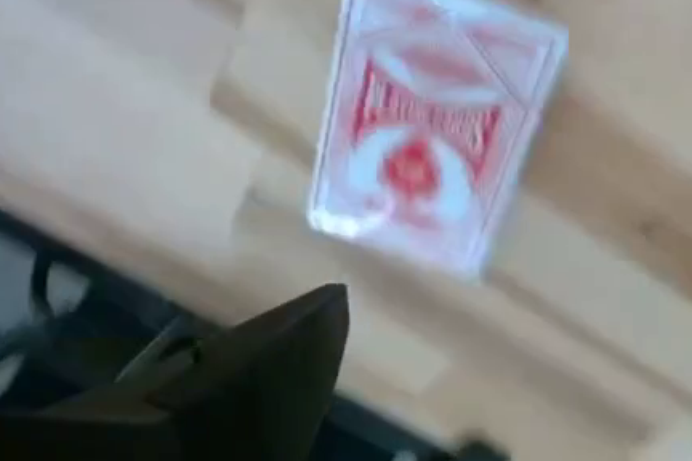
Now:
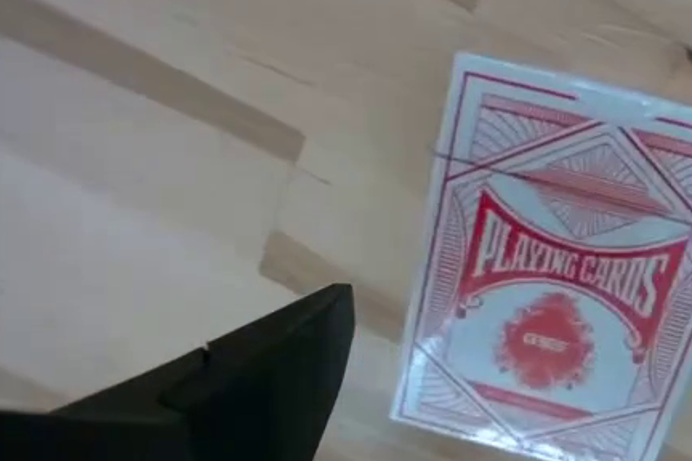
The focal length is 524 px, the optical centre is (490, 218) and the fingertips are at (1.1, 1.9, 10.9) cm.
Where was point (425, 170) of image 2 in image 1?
[329, 36]
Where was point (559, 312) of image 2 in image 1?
[420, 149]
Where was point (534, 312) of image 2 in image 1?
[403, 148]
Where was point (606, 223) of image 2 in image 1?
[450, 89]
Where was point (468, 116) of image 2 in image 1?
[359, 1]
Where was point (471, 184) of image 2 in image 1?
[360, 53]
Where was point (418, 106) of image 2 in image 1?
out of view
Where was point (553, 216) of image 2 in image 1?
[414, 81]
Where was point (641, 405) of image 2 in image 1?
[473, 217]
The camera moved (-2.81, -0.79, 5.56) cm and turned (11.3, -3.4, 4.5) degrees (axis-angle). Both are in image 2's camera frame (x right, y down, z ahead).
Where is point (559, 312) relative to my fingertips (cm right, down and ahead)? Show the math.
Match in image 1: (420, 149)
Lens distortion: small
Corrected for the turn = (420, 149) rotated by (-11.3, 3.4, -4.5) degrees = (451, 257)
Shift in x = 451 − 559 = -108 px
Pixels from centre = 451 − 490 = -39 px
Depth = (focal length × move right − pixels from centre × move ahead) ÷ shift = (524 × (-2.81) − (-39) × 5.56) ÷ (-108) = (-1472.44 − (-216.84)) ÷ (-108) = -1255.6 ÷ (-108) = 11.6 cm
Right of the camera = (x − centre x) × depth ÷ focal length = (559 − 490) × 11.6 ÷ 524 = 1.5 cm
Down from the camera = (y − centre y) × depth ÷ focal length = (312 − 218) × 11.6 ÷ 524 = 2.1 cm
Offset = (right, down, depth) − fingertips = (1.5, 2.1, 11.6) − (1.1, 1.9, 10.9) = (0.4, 0.2, 0.7) cm
If I closed now, would that point be between the fingertips? maybe
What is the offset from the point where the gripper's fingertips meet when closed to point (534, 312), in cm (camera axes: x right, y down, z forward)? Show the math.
Match in image 1: (403, 148)
Lens distortion: small
Corrected for the turn = (403, 148) rotated by (-11.3, 3.4, -4.5) degrees = (434, 258)
Shift in x = 434 − 534 = -100 px
Pixels from centre = 434 − 490 = -56 px
Depth = (focal length × move right − pixels from centre × move ahead) ÷ shift = (524 × (-2.81) − (-56) × 5.56) ÷ (-100) = (-1472.44 − (-311.36)) ÷ (-100) = -1161.08 ÷ (-100) = 11.6 cm
Right of the camera = (x − centre x) × depth ÷ focal length = (534 − 490) × 11.6 ÷ 524 = 1.0 cm
Down from the camera = (y − centre y) × depth ÷ focal length = (312 − 218) × 11.6 ÷ 524 = 2.1 cm
Offset = (right, down, depth) − fingertips = (1.0, 2.1, 11.6) − (1.1, 1.9, 10.9) = (-0.1, 0.2, 0.7) cm
If I closed now, would that point be between the fingertips? maybe
